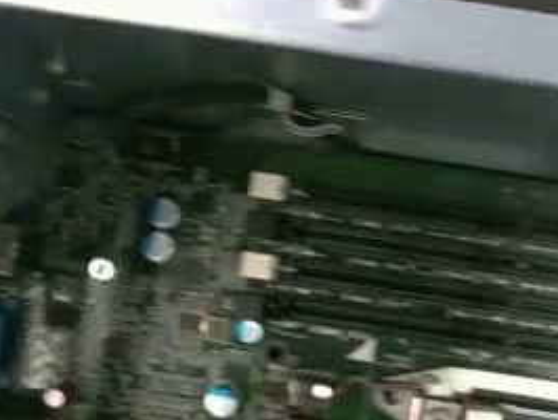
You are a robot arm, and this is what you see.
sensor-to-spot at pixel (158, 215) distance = 22 centimeters
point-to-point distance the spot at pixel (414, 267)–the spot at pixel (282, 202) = 4 centimeters
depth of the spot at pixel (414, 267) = 22 centimeters
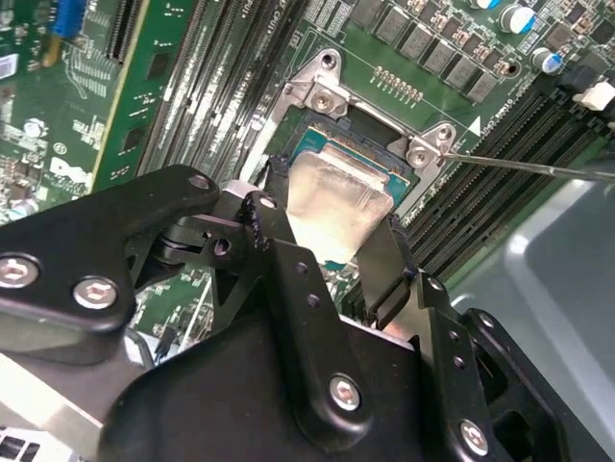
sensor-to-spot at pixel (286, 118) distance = 15 centimeters
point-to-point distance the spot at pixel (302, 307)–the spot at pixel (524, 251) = 15 centimeters
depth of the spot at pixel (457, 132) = 16 centimeters
